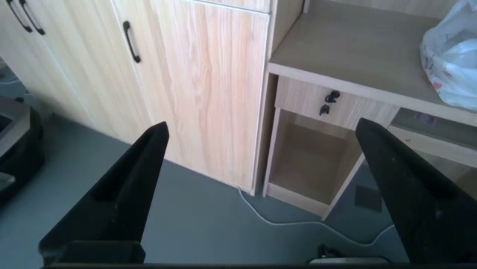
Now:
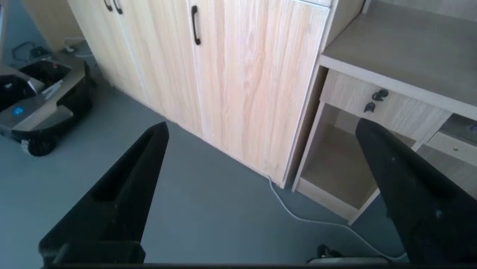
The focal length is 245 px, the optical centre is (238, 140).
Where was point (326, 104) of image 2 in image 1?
[282, 110]
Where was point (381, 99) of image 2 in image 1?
[334, 100]
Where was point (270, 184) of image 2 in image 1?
[239, 193]
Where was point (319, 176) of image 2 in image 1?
[287, 178]
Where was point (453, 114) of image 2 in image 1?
[401, 108]
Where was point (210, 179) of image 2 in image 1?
[177, 199]
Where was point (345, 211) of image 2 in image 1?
[317, 208]
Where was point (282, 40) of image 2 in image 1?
[227, 51]
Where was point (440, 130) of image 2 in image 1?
[391, 124]
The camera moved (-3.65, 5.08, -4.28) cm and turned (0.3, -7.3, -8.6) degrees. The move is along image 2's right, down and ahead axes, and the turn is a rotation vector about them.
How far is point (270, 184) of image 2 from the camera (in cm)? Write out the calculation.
Same point in image 1: (239, 193)
Lens distortion: small
Corrected for the turn = (239, 193) rotated by (-0.3, 7.3, 8.6) degrees = (262, 197)
Parallax in y = 197 − 184 = 13 px
Pixels from centre = 197 − 140 = 57 px
Depth = (focal length × move down − pixels from centre × move ahead) ÷ parallax = (245 × 5.08 − 57 × (-4.28)) ÷ 13 = (1244.6 − (-243.96)) ÷ 13 = 1488.56 ÷ 13 = 114.5 cm
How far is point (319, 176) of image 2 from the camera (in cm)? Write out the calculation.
Same point in image 1: (287, 178)
Lens distortion: small
Corrected for the turn = (287, 178) rotated by (-0.3, 7.3, 8.6) degrees = (314, 190)
Parallax in y = 190 − 176 = 14 px
Pixels from centre = 190 − 140 = 50 px
Depth = (focal length × move down − pixels from centre × move ahead) ÷ parallax = (245 × 5.08 − 50 × (-4.28)) ÷ 14 = (1244.6 − (-214)) ÷ 14 = 1458.6 ÷ 14 = 104.2 cm
